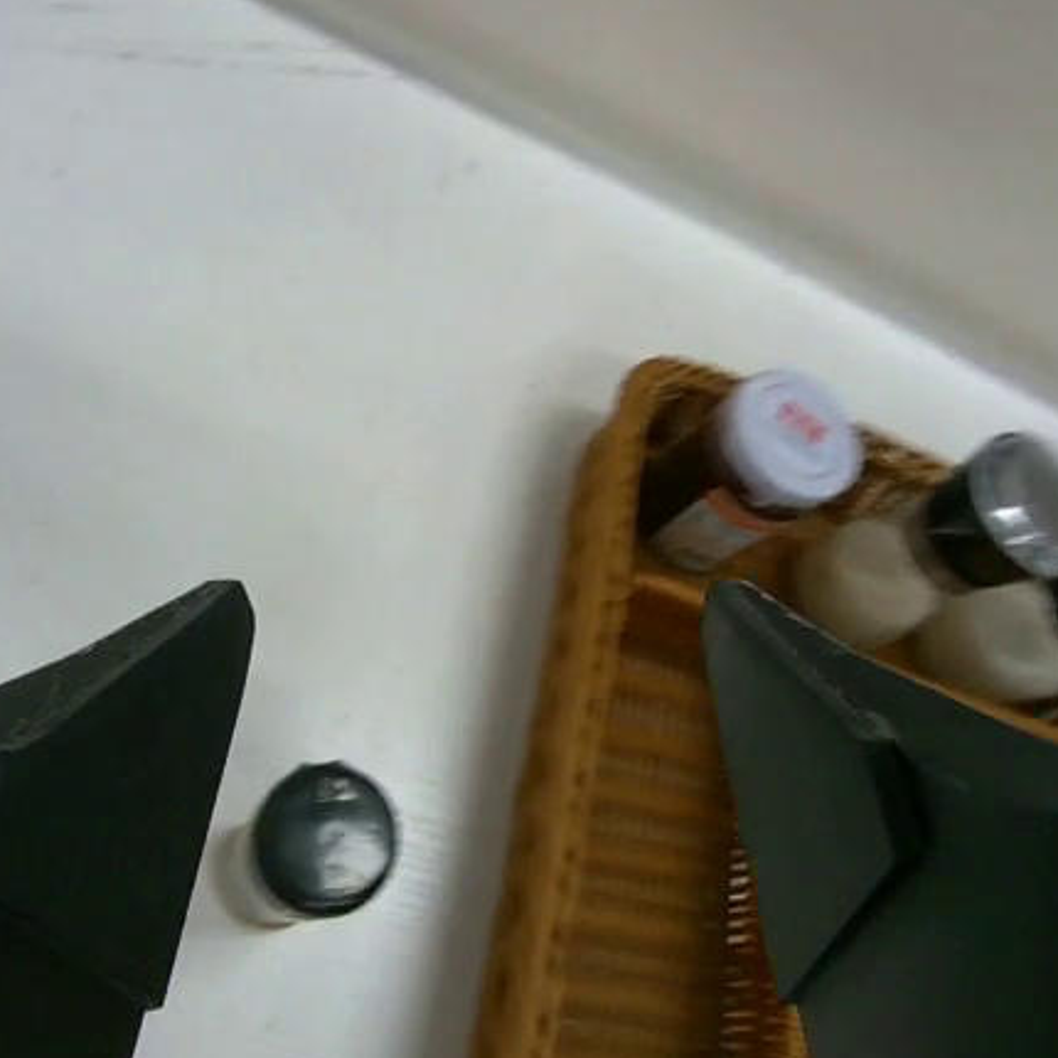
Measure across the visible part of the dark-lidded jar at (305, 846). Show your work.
True size ≈ 3.9 cm
Opposite edges: (260, 813), (373, 896)
Size in pixels = √((373 − 260)² + (896 − 813)²) = 140 px
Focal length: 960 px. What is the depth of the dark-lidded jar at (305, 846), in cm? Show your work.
Distance from the camera = focal length × true size / size in pixels = 960 × 3.9 / 140 = 26.7 cm
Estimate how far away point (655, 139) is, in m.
0.597
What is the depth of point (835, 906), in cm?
9.1
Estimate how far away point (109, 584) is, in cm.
37.6
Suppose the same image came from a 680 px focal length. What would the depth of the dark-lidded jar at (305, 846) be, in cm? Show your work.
Distance from the camera = focal length × true size / size in pixels = 680 × 3.9 / 140 = 18.9 cm
